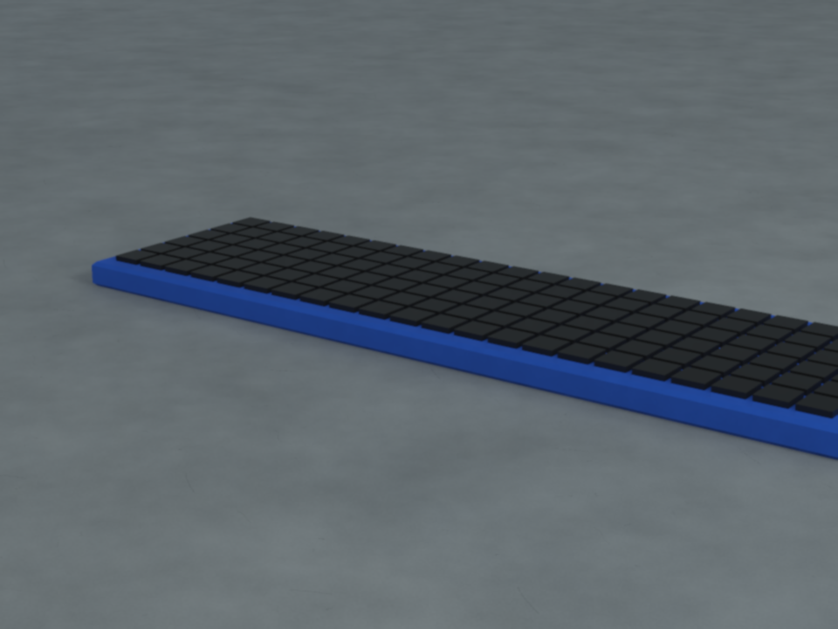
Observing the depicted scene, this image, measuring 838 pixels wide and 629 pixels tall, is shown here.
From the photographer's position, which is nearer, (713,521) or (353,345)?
(713,521)

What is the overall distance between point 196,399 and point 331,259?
0.184 meters

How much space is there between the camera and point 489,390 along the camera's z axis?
0.711 m

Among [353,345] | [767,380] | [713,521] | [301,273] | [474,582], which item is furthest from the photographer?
[301,273]

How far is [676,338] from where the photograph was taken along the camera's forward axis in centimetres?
72.9

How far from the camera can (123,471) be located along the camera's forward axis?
62.3 cm

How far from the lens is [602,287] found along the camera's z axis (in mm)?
809

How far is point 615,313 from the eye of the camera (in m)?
0.767

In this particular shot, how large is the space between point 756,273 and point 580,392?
0.241m

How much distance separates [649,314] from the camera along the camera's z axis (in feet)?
2.514

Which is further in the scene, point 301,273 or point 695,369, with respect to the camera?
point 301,273

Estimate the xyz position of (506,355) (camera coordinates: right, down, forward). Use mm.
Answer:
(40, 19, 718)

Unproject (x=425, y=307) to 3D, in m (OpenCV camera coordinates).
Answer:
(0.003, -0.003, 0.776)

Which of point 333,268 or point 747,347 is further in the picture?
point 333,268

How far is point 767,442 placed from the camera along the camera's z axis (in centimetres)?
64.9

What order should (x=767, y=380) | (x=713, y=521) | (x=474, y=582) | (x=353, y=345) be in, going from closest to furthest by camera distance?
(x=474, y=582) → (x=713, y=521) → (x=767, y=380) → (x=353, y=345)

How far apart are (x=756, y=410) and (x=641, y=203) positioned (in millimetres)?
433

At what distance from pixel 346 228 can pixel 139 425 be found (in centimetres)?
35.1

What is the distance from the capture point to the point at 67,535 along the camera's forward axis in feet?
1.859

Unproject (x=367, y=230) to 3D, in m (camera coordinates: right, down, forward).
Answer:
(-0.032, -0.053, 0.995)

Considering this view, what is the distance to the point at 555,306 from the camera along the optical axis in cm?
77.9

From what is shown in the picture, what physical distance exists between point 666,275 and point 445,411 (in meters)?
0.252

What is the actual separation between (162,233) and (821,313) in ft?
1.340
